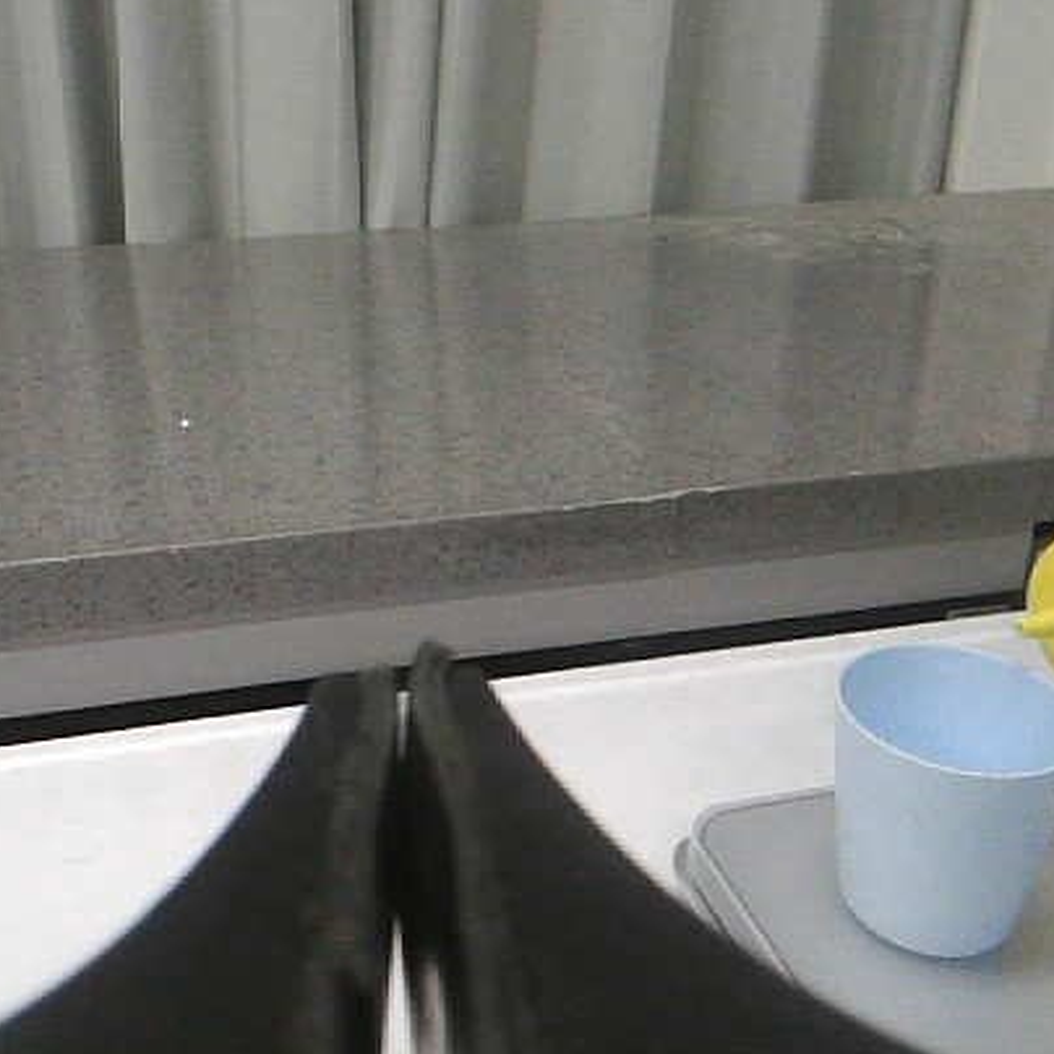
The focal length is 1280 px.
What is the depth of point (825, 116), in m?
1.257
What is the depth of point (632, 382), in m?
0.779
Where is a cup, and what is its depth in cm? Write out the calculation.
Pixel: (961, 744)
Edges: (960, 650), (960, 956)
Span in pixels = 956 - 650 = 306 px
Physical span ≈ 10.0 cm
Distance = focal length × physical span / span in pixels = 1280 × 10.0 / 306 = 41.8 cm
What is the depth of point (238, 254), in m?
1.112
